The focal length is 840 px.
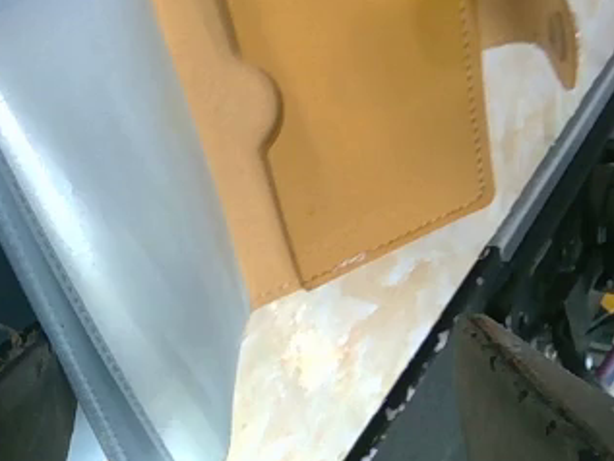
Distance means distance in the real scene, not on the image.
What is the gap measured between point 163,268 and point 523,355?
6.4 centimetres

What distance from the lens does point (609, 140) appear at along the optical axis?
0.375 m

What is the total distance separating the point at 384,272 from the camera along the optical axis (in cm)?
26.3

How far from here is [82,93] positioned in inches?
5.23

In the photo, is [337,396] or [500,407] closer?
[500,407]

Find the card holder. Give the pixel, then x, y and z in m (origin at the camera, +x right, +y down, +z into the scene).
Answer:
(339, 16), at (0.007, -0.047, 0.183)

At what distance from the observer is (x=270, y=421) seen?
0.229 meters

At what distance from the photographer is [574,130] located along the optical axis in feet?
1.208

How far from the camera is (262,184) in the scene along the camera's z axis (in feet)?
0.636

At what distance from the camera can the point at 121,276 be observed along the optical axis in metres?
0.136

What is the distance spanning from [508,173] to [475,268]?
40mm

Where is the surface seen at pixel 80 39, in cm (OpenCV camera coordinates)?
(-3.7, -3.1, 13.5)

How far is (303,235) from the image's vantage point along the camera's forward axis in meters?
0.204

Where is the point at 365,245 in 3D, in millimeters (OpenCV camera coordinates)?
(14, 4, 212)

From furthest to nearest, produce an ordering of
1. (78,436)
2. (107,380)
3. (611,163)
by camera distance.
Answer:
1. (611,163)
2. (78,436)
3. (107,380)

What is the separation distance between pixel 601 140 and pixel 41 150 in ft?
0.995

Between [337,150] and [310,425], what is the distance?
8.9cm

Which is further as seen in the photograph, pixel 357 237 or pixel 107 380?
pixel 357 237
